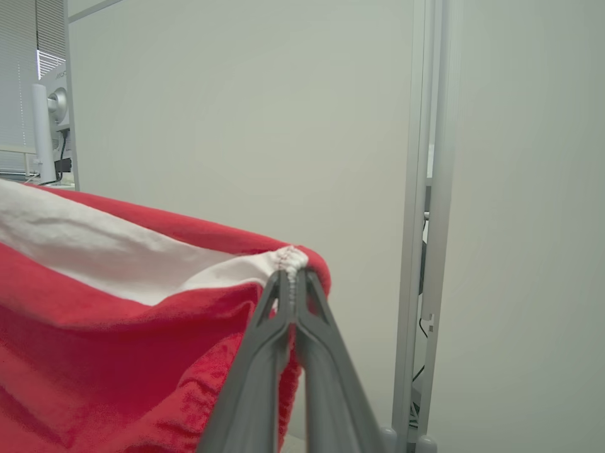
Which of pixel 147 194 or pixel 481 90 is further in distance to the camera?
pixel 147 194

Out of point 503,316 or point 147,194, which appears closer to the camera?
point 503,316

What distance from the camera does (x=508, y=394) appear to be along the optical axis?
20.97 inches

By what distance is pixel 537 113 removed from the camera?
0.499 metres

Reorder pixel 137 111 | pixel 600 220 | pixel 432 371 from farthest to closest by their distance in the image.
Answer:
1. pixel 137 111
2. pixel 432 371
3. pixel 600 220

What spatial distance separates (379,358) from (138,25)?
999 millimetres

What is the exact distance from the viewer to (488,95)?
1.711ft

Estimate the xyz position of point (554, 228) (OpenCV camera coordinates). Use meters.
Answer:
(0.406, 0.004, 0.508)

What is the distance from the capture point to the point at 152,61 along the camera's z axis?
2.611ft

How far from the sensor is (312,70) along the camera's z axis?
0.614m

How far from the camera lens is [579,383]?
0.488 meters

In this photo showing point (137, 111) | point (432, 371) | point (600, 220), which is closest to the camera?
point (600, 220)

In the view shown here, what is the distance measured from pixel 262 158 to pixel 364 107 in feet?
0.781

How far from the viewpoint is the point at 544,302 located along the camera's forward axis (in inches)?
20.18

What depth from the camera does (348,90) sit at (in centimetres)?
59.2

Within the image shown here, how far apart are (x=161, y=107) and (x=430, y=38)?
2.069 feet

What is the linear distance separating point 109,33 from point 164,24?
0.728 feet

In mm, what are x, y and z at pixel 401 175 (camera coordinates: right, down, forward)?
(181, -93, 591)

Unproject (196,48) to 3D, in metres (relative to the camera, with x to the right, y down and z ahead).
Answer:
(-0.244, -0.409, 0.731)

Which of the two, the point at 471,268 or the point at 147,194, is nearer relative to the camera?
the point at 471,268

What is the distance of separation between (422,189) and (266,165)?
0.327 m

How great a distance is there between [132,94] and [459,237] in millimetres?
879

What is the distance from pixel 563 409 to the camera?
1.629 ft
